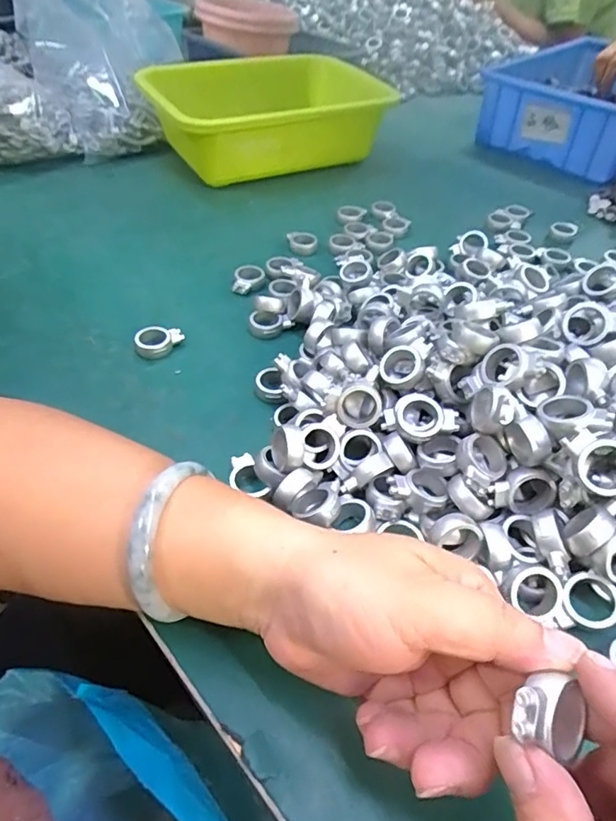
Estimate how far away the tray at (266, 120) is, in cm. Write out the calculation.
Edges: (156, 116), (400, 98)
Actual span ≈ 29.2 cm
Apparent span = √((400 − 156)² + (116 − 98)²) = 245 px
Focal length ≈ 520 px
Depth = focal length × actual span / apparent span = 520 × 29.2 / 245 = 62.0 cm
